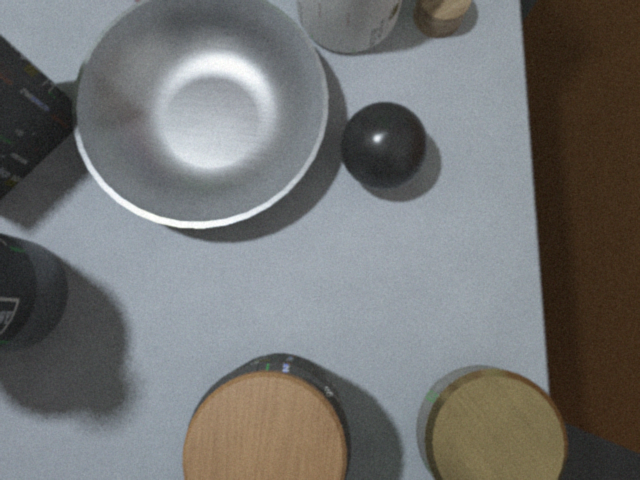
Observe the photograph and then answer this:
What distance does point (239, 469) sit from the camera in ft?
0.787

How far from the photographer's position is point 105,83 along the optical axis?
34.9cm

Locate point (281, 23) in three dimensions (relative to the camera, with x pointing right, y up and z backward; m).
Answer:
(-0.025, 0.143, -0.345)

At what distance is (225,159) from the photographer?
362 mm

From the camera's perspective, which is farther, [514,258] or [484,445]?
[514,258]

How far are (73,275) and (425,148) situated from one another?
0.814ft

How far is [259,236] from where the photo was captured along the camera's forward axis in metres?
0.358

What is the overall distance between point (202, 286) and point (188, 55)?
16.3cm

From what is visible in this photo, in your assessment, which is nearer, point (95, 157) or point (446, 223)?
point (95, 157)

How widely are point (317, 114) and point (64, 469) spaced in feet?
0.920

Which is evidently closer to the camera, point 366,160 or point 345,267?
point 366,160

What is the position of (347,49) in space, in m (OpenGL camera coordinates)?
(0.019, 0.134, -0.368)

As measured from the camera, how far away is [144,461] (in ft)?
1.100

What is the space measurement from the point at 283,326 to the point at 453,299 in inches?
4.57

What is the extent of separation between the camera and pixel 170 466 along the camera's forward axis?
0.335 m

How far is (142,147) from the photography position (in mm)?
359

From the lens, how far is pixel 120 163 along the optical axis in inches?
13.59
